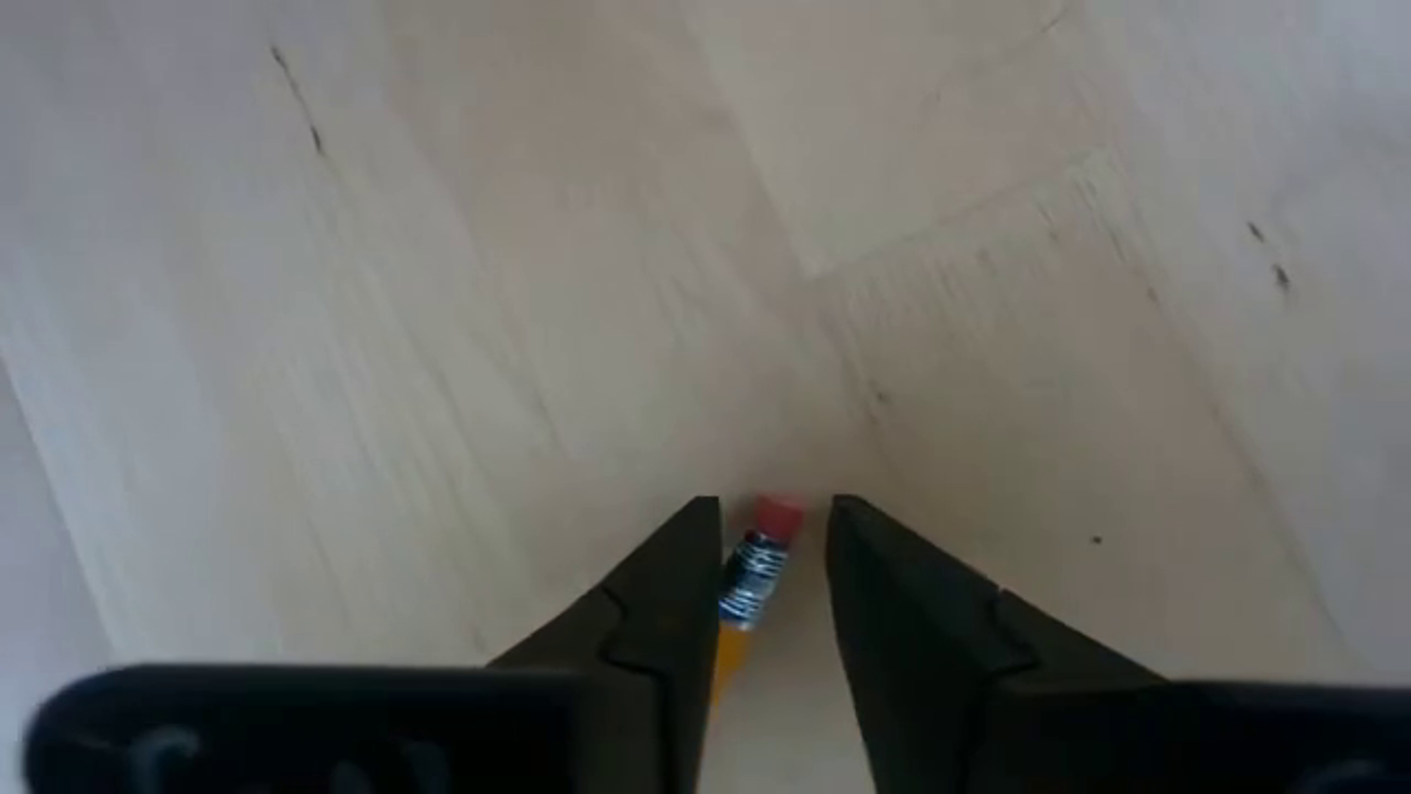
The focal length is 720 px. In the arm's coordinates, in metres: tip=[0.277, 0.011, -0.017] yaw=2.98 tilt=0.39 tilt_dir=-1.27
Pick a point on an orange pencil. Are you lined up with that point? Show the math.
Orange pencil: pixel (757, 561)
Going straight down, the gripper lands at: (777, 527)
Gap right in the image: about -0.001 m
Gap up in the image: about -0.003 m
Image right, in the arm's axes = (cos(yaw), sin(yaw)) = (cos(2.98), sin(2.98)) = (-0.987, 0.161)
Image up, in the arm's axes = (-sin(yaw), cos(yaw)) = (-0.161, -0.987)
Move = gap right * image right + gap up * image up = -0.001 * (-0.987, 0.161) + (-0.003) * (-0.161, -0.987) = (0.001, 0.003) m
Target = tip + move = (0.277, 0.011) + (0.001, 0.003) = (0.278, 0.014) m
Distance to move = sqrt(0.001^2 + 0.003^2) = 0.003 m
Lined up (within 0.02 m)? 0.003 < 0.02, so yes
